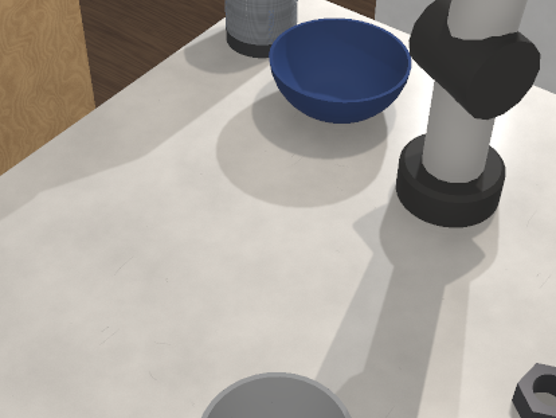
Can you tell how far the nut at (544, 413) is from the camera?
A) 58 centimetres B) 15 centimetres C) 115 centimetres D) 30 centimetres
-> A
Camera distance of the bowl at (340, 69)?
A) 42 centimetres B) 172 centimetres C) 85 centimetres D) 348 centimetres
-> C
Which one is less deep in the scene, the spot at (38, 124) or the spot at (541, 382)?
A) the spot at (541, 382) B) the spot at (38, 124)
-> A
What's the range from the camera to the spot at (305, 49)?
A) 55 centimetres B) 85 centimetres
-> B
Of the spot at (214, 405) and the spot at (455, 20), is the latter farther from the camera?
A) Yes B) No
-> A
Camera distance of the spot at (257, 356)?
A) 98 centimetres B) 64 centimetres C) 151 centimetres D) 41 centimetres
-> B
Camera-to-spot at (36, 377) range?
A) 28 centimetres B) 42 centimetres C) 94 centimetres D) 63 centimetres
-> D
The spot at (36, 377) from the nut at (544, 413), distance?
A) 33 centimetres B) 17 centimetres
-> A
